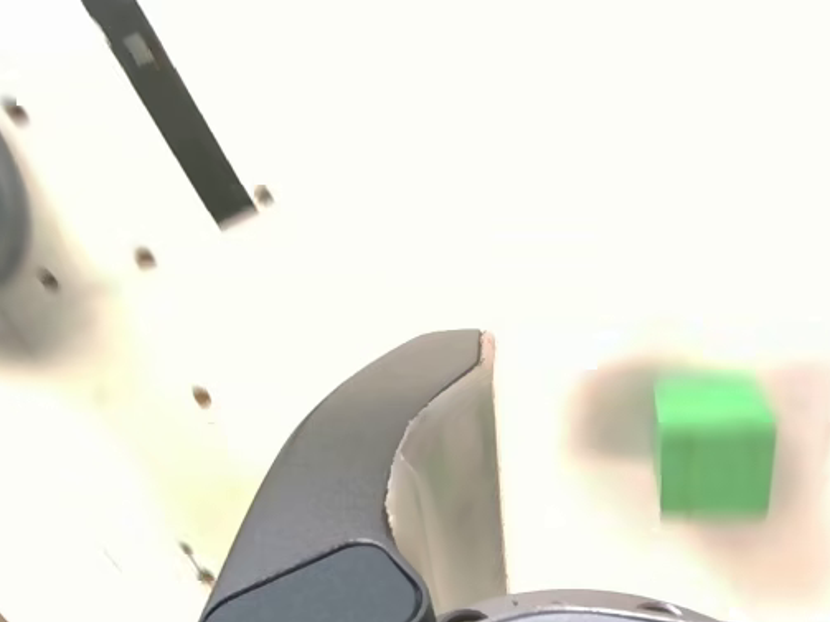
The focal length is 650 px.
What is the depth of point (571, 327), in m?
0.262
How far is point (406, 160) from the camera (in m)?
0.241
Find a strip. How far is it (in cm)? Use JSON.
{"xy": [170, 108], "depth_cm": 24.5}
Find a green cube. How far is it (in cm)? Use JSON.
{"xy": [716, 442], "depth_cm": 23.5}
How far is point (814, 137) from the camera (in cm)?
21.8
